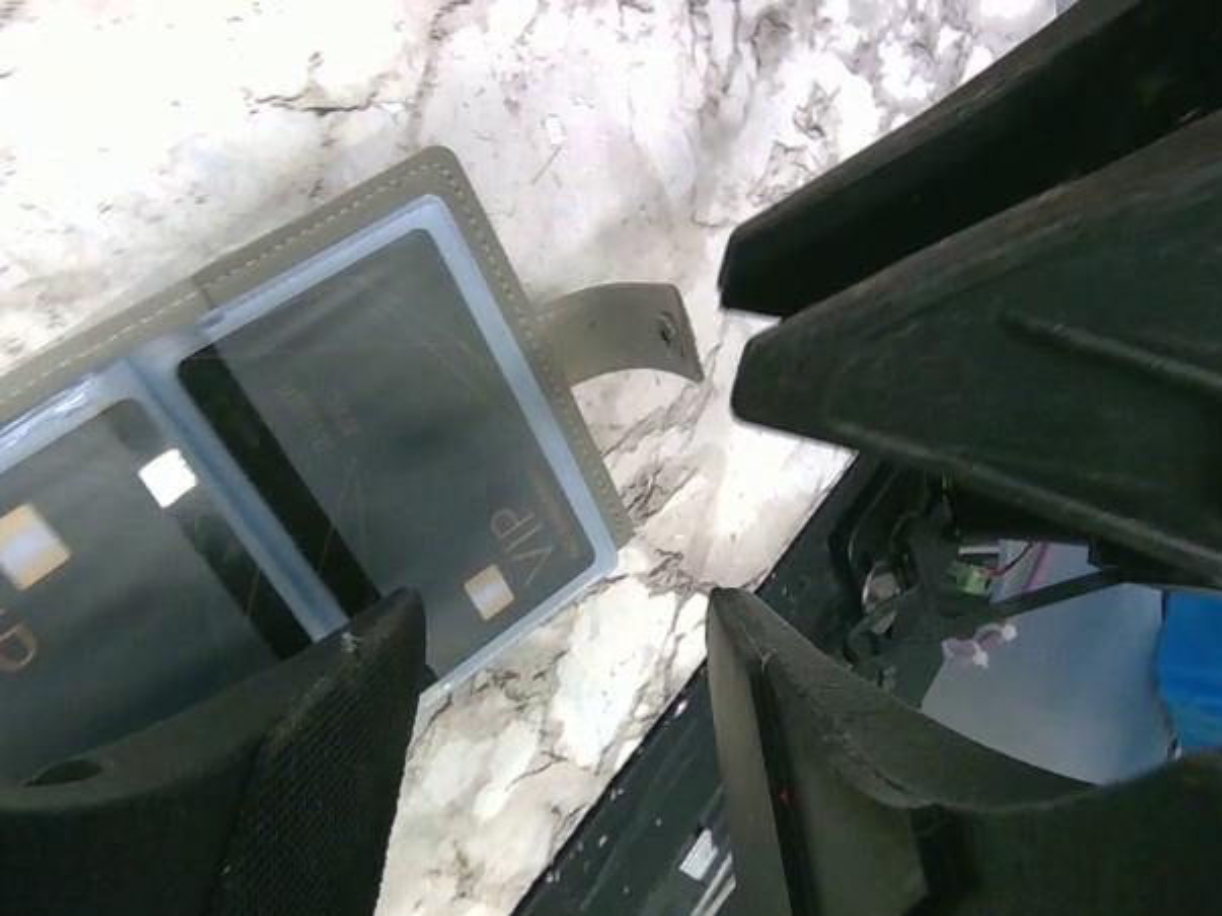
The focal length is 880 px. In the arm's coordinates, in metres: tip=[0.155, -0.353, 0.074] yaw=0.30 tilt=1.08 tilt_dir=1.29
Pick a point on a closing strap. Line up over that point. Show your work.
Closing strap: at (623, 325)
Where the gripper would land: (405, 578)
Gap right in the picture ≈ 0.045 m
Gap up in the picture ≈ 0.055 m
Picture right, in the arm's axes = (cos(yaw), sin(yaw)) = (cos(0.30), sin(0.30)) = (0.955, 0.296)
Picture up, in the arm's axes = (-sin(yaw), cos(yaw)) = (-0.296, 0.955)
Move = gap right · picture right + gap up · picture up = 0.045 · (0.955, 0.296) + 0.055 · (-0.296, 0.955) = (0.027, 0.066) m
Goal = tip + move = (0.155, -0.353) + (0.027, 0.066) = (0.182, -0.287) m
Distance to move = √(0.027² + 0.066²) = 0.071 m
Already lined up (within 0.02 m)? 0.071 ≥ 0.02, so no
